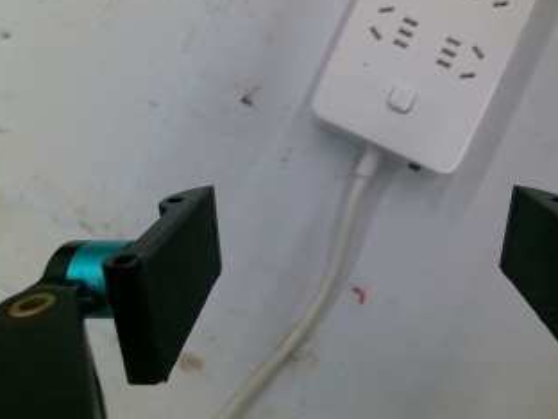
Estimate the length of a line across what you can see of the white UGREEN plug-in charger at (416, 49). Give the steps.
True size: about 8.5 cm
Opposite edges: (349, 18), (494, 85)
Apparent size = sqrt((494 - 349)^2 + (85 - 18)^2) = 160 px
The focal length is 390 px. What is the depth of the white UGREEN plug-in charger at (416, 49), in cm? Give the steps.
Depth = focal length * true size / apparent size = 390 * 8.5 / 160 = 20.7 cm
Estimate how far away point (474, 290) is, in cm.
23.7
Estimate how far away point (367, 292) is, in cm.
23.8
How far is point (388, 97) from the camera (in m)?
0.205
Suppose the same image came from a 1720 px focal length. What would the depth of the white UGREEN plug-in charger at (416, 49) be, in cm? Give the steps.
Depth = focal length * true size / apparent size = 1720 * 8.5 / 160 = 91.4 cm
